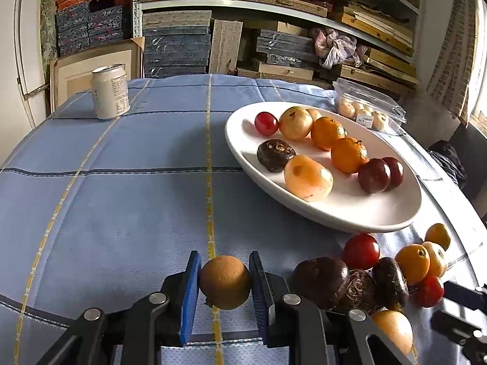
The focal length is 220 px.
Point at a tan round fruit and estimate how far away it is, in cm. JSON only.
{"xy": [223, 278], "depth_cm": 10.3}
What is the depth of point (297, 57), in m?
1.057
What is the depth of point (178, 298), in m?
0.081
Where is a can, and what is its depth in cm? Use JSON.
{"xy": [110, 98], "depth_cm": 29.1}
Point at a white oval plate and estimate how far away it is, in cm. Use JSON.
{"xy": [347, 209], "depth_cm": 19.6}
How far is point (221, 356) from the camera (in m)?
0.110
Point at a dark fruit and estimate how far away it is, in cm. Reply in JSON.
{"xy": [375, 172], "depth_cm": 19.4}
